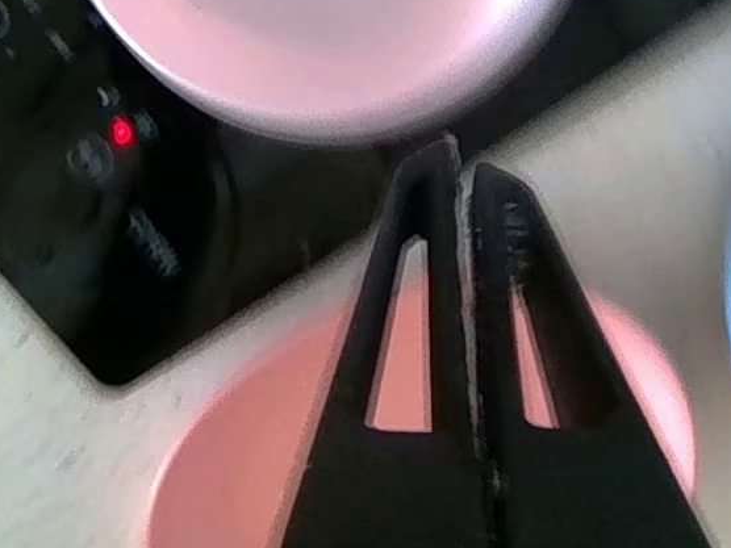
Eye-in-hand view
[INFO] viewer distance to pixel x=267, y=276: 29.9 cm.
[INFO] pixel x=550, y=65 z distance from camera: 28.3 cm.
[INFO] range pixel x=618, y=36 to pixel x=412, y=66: 8.1 cm.
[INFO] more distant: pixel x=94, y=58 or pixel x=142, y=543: Pixel x=142, y=543.
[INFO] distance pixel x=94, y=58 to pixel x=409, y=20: 9.9 cm.
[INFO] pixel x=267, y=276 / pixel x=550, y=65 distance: 12.1 cm.
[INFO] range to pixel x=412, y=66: 25.3 cm.
